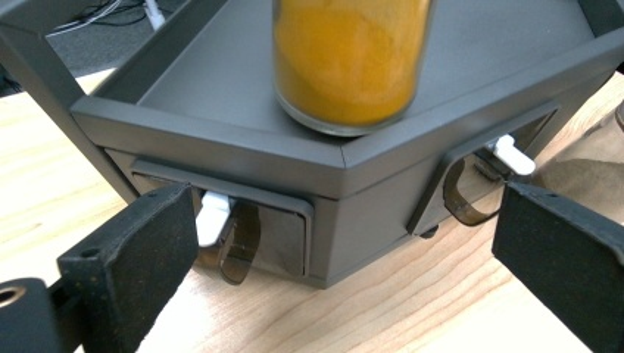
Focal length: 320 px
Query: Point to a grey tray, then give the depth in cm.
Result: (x=214, y=147), 12.1 cm
